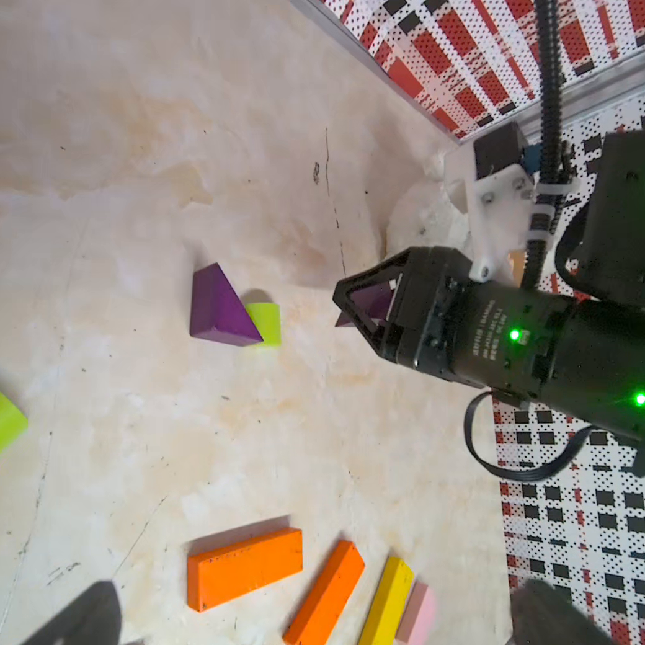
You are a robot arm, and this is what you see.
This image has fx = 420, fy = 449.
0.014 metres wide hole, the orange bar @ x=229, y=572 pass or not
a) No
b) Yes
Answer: a
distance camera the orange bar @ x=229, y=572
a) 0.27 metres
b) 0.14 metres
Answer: a
